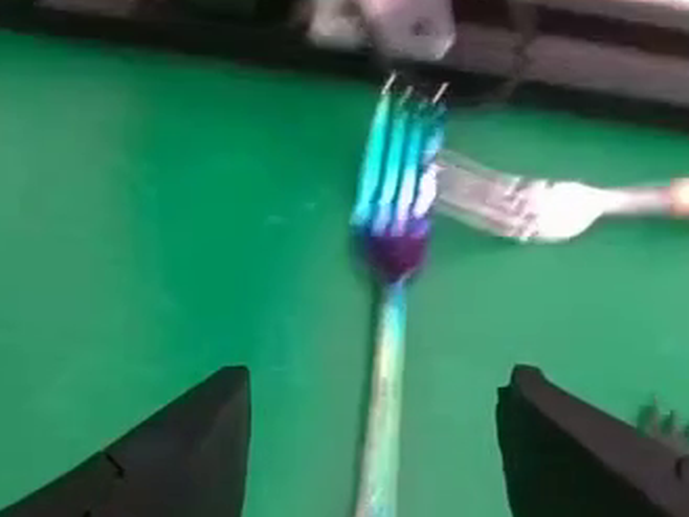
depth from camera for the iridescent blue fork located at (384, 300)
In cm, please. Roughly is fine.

20

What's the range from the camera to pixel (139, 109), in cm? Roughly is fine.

24

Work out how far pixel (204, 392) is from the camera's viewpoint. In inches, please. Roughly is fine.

4

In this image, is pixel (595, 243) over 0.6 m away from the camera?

no

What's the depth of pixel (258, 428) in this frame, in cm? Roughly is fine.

17

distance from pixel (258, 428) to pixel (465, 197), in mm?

110

